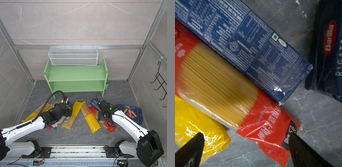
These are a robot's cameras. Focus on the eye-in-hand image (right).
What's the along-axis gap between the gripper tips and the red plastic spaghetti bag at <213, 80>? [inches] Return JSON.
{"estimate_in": 2.3}
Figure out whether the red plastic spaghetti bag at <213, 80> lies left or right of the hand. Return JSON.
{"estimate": "left"}
